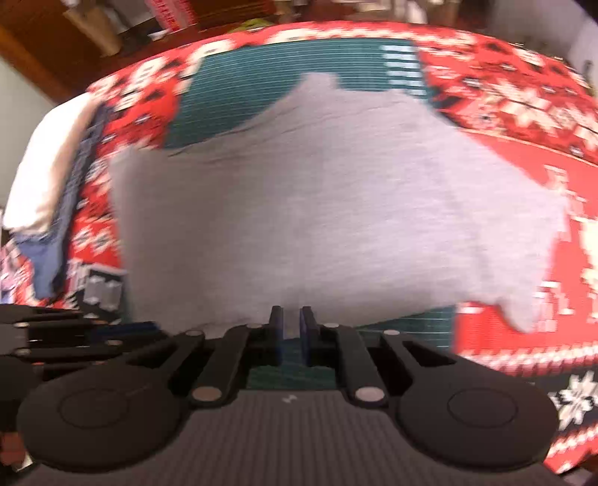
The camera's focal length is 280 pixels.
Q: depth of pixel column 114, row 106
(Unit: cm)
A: 36.1 centimetres
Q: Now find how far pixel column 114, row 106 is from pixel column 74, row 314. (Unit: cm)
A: 37.6 centimetres
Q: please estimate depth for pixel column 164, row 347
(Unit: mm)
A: 80 millimetres
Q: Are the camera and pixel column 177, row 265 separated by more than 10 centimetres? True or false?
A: true
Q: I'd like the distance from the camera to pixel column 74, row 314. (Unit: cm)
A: 16.2 centimetres
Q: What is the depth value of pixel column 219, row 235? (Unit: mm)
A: 230 millimetres
